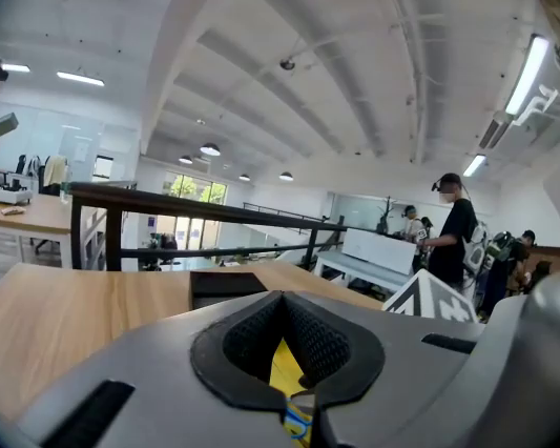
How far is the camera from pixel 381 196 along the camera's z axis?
4.649 metres

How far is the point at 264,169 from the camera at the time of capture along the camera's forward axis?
730.5cm

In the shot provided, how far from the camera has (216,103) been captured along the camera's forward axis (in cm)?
317.0

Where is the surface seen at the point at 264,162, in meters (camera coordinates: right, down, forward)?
(-0.739, -2.891, 7.093)

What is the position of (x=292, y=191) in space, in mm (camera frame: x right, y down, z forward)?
(538, -1359, 6606)

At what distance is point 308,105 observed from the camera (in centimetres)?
320.6

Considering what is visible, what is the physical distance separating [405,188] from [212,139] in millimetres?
6887

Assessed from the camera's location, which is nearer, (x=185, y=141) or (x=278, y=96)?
(x=278, y=96)

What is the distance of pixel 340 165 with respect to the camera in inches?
212.50

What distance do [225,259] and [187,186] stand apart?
3.534 m

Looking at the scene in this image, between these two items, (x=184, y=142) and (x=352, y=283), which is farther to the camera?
(x=184, y=142)

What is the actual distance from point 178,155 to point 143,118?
400.6cm

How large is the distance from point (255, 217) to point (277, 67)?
10.263 feet

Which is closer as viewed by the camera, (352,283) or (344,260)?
(344,260)

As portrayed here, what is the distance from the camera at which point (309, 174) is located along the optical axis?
6131 millimetres

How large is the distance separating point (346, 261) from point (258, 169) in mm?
7014

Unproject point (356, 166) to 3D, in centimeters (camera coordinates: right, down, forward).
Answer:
(271.5, -199.6, 507.6)

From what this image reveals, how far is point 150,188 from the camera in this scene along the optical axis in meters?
5.136

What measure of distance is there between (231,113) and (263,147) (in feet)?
7.786

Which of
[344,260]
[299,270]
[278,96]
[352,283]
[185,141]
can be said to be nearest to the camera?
[299,270]

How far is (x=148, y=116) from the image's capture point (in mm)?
1861

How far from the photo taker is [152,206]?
48.3 centimetres

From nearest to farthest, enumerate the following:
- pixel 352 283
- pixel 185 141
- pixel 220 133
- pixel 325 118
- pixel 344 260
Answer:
pixel 344 260, pixel 352 283, pixel 325 118, pixel 220 133, pixel 185 141
